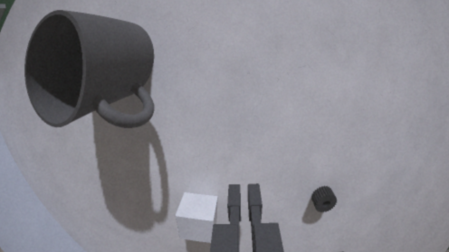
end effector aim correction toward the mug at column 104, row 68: 92 mm left, 115 mm up.
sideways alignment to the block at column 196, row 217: 50 mm left.
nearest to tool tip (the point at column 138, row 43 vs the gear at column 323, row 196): The gear at column 323, row 196.
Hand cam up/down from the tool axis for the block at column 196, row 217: Down.
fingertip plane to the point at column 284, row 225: 44 mm.
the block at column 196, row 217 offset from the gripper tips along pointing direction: 9 mm.
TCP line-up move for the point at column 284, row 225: 61 mm right, 103 mm down.
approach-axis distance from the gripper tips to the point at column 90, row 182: 56 mm.
